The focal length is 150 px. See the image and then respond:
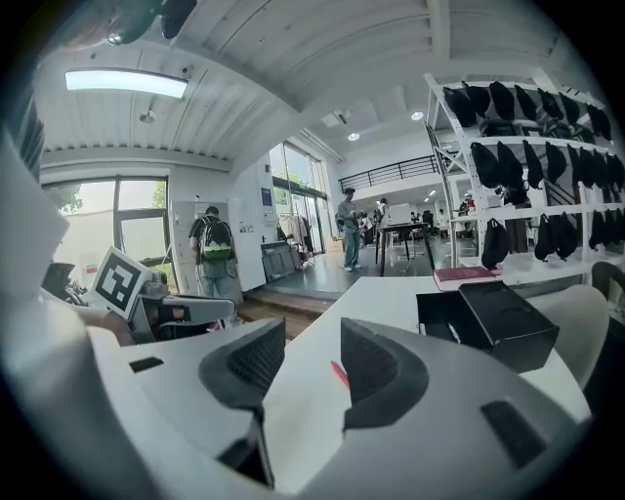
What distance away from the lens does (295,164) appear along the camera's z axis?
15.872 feet

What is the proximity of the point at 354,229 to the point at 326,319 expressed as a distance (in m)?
2.433

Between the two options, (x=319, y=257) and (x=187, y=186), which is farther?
(x=319, y=257)

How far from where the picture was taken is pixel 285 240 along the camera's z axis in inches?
140.27

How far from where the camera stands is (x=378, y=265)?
2.714 metres

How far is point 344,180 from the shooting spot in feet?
21.870

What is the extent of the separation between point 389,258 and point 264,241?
287.5 centimetres

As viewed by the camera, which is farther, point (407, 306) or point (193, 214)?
point (193, 214)

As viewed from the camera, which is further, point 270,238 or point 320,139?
point 320,139

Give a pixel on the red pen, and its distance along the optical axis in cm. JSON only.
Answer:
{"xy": [339, 374], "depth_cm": 21.4}

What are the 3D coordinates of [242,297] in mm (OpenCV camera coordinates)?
(-1187, 874, 2330)

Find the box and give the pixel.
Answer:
(497, 322)

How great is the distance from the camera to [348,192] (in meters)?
2.808

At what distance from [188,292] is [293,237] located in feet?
9.052

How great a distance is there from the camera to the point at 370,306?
46.3 cm

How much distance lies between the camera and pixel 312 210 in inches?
213.93

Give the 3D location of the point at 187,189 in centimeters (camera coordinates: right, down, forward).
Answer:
(-212.6, -97.2, 197.5)

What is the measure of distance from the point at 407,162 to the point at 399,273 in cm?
557.4

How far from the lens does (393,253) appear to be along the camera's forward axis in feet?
11.618
